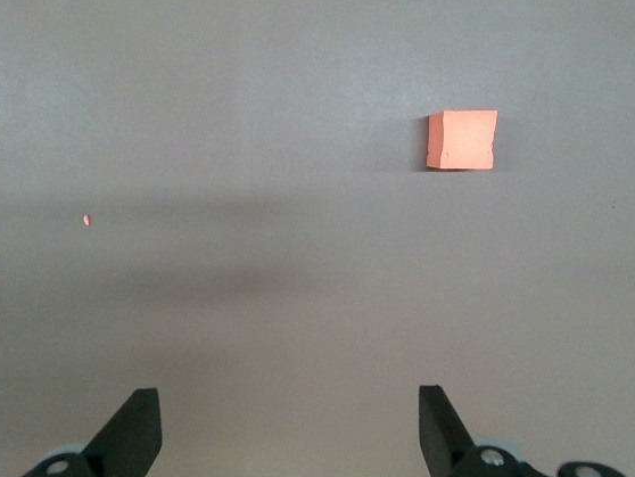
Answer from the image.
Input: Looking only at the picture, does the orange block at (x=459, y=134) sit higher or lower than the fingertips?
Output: higher
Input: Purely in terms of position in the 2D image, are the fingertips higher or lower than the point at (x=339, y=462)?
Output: higher
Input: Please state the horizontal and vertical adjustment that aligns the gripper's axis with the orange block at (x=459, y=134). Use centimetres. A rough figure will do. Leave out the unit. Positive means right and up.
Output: [17, 13]
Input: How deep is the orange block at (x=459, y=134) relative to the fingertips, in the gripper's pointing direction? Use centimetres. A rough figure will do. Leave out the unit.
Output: 34
